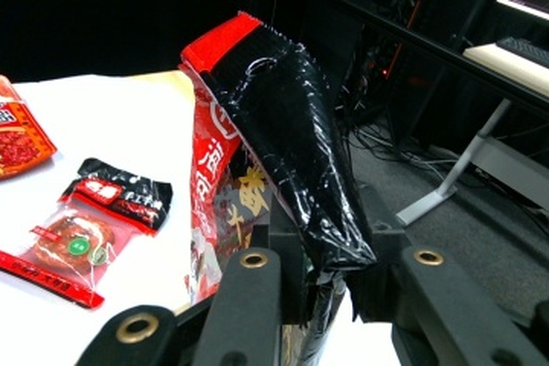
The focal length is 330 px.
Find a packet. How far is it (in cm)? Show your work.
Pixel: (113, 206)
Opposite edges: (37, 285), (125, 171)
Apparent size = sqrt((125 - 37)^2 + (285 - 171)^2) = 144 px
Real size ≈ 14.9 cm
Depth = focal length * real size / apparent size = 330 * 14.9 / 144 = 34.1 cm
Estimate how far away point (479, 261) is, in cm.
140.5
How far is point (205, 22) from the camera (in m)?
1.42
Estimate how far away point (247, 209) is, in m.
0.13
